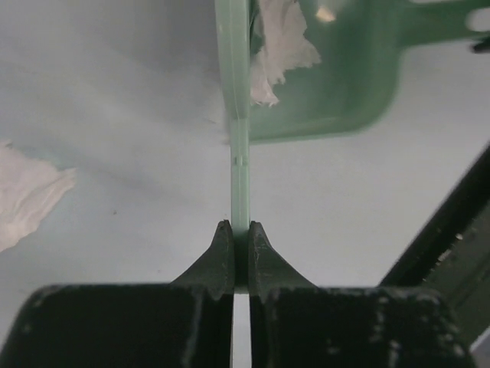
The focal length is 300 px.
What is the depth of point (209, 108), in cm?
24.2
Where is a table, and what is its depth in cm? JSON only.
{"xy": [115, 115], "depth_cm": 23.7}
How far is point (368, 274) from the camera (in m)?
0.316
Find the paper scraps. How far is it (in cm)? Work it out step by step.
Pixel: (279, 54)
Edge pixels: (256, 53), (318, 53)
Apparent size = 318 - 256 = 62 px
True size ≈ 4.9 cm
Distance = focal length * true size / apparent size = 300 * 4.9 / 62 = 23.7 cm
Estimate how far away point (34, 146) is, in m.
0.238
